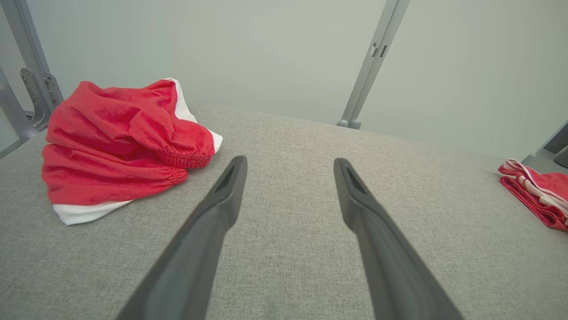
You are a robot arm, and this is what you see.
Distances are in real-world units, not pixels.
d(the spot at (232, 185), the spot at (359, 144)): 33.7 cm
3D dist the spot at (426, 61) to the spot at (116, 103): 78.2 cm
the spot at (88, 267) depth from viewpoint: 16.2 cm
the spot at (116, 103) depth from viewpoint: 20.9 cm
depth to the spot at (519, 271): 22.9 cm
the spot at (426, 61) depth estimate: 64.9 cm
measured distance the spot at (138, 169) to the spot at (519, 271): 43.1 cm
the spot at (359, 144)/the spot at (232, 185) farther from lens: the spot at (359, 144)
